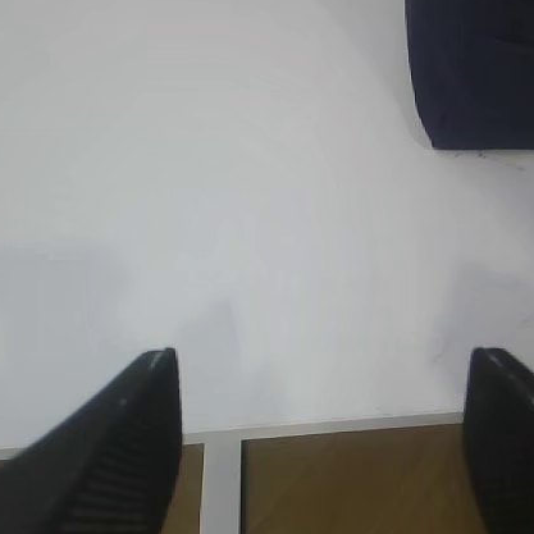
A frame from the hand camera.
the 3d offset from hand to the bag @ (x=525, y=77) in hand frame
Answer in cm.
Right: 10.0 centimeters, up: 3.1 centimeters and forward: 21.1 centimeters.

